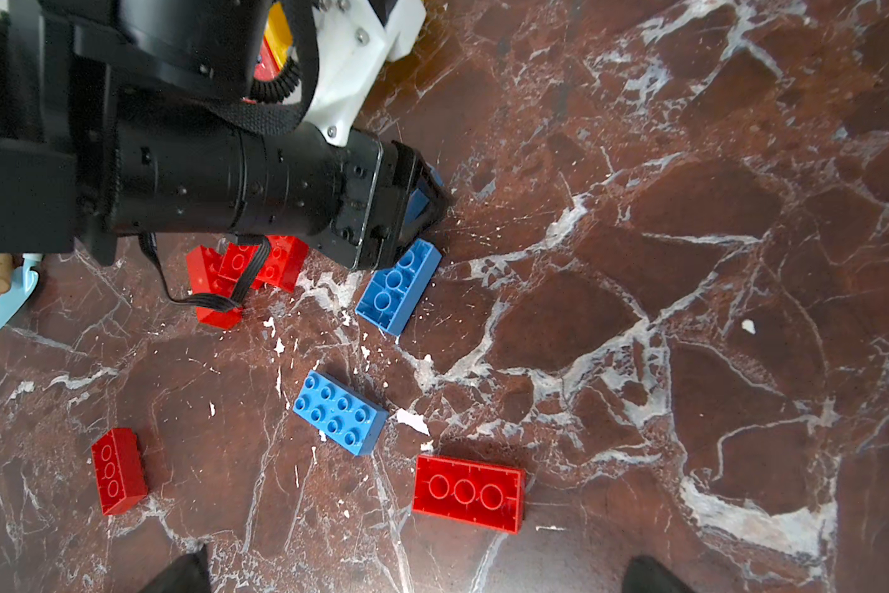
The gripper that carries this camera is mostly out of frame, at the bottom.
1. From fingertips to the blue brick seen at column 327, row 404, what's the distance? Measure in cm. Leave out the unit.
21
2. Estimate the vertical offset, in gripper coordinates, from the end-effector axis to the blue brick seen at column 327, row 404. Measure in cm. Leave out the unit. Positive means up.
-9
